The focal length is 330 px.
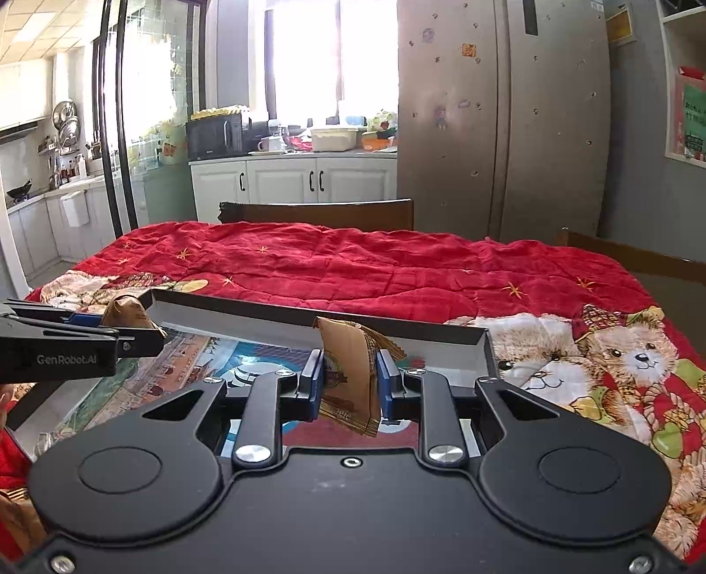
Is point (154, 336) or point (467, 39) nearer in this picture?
point (154, 336)

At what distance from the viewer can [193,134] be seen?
1838mm

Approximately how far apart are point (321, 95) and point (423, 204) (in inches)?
49.50

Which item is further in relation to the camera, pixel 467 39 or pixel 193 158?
pixel 193 158

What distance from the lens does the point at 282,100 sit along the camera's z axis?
2059 millimetres

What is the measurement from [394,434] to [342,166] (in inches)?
64.85

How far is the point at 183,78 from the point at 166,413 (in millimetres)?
2516

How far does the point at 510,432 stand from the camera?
2.30 inches

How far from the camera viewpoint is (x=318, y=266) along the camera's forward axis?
419mm

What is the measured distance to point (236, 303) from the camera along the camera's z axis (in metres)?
0.279

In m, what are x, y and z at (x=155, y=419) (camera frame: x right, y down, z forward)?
(-0.048, 0.035, 0.065)

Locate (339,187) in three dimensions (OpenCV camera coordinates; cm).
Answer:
(-6.5, -48.6, 172.9)

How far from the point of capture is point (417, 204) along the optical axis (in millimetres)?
1310

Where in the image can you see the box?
(308, 316)

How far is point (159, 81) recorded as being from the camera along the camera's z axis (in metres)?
1.606

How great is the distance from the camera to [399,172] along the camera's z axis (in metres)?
1.274

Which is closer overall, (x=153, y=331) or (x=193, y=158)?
(x=153, y=331)

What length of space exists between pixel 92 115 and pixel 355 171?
3.271 meters
